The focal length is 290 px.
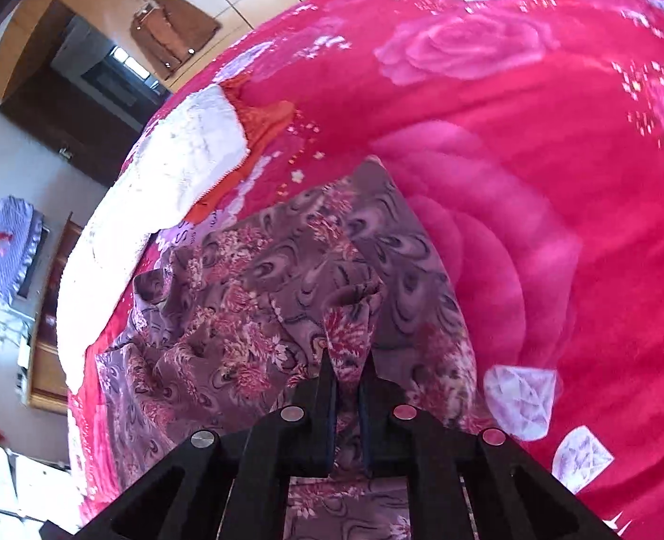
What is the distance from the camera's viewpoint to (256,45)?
2.064ft

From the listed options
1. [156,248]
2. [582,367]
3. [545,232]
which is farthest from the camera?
[156,248]

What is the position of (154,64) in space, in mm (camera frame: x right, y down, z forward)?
(-1270, -1470, 1400)

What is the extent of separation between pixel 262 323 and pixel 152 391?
0.495 feet

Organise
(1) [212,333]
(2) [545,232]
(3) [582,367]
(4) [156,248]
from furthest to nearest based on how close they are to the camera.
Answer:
(4) [156,248]
(1) [212,333]
(2) [545,232]
(3) [582,367]

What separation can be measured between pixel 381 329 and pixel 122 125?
337.2 cm

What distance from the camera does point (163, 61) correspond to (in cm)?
141.4

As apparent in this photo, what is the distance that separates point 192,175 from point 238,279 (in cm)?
18.4

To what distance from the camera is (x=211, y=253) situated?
0.819 feet

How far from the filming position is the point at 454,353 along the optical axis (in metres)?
0.124

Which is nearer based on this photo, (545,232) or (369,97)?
(545,232)

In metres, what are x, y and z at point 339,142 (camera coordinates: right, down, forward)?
(0.006, -0.113, 0.244)

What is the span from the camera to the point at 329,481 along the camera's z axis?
12.8 cm

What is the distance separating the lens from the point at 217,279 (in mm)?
234

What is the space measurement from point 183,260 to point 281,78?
32.8cm

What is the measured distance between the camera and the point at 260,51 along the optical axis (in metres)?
0.566

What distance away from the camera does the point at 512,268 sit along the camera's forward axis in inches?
5.46

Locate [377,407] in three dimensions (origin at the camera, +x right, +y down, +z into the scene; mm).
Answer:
(13, 41, 81)

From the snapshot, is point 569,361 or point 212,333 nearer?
point 569,361

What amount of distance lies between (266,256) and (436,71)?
0.787 ft

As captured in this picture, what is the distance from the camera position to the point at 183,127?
0.327 metres

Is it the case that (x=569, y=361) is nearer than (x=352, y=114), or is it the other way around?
(x=569, y=361)

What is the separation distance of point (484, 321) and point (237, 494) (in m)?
0.137
